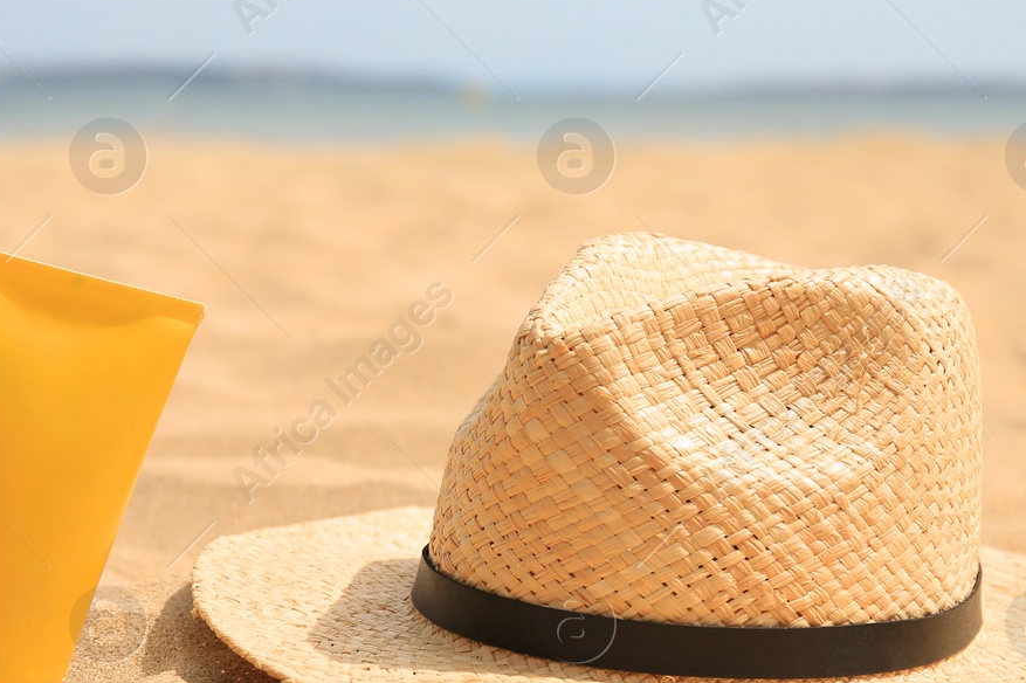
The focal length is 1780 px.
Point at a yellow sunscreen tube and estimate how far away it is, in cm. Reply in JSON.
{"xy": [31, 462], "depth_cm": 58.1}
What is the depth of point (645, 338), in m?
0.60
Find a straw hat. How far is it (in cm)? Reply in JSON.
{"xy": [695, 525], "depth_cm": 57.3}
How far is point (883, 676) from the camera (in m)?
0.60
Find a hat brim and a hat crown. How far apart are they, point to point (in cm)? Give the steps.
Hat brim: pixel (448, 681), depth: about 58.2 cm
Hat crown: pixel (725, 443), depth: about 59.6 cm
Difference across the image: about 12.1 cm
Depth difference = 59.6 - 58.2 = 1.4 cm
Distance = sqrt(difference across the image^2 + depth difference^2) = sqrt(12.1^2 + 1.4^2) = 12.2 cm
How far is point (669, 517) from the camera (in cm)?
57.4
